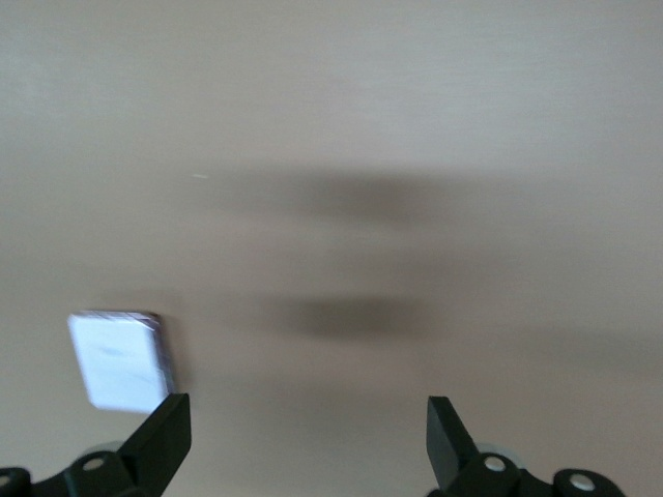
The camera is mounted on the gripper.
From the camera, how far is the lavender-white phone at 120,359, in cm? 33.6 cm
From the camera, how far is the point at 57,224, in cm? 32.1 cm
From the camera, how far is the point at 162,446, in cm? 12.7 cm
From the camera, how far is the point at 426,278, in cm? 27.7 cm
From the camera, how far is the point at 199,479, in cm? 37.5 cm
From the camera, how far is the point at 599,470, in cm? 29.6 cm
